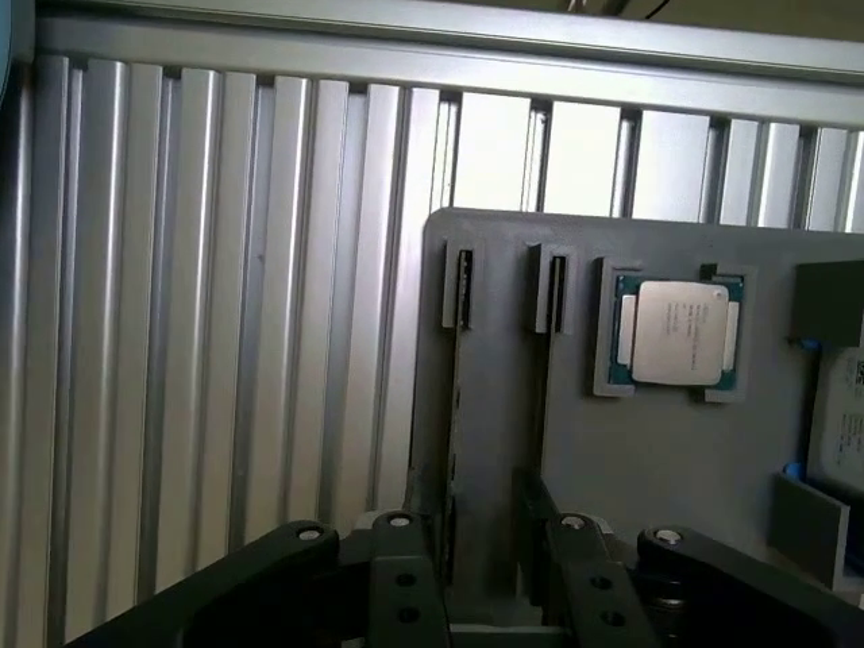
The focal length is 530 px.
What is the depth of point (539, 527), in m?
0.112
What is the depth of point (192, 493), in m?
0.239
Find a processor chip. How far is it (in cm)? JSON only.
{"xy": [682, 316], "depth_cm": 21.5}
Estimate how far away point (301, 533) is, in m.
0.102
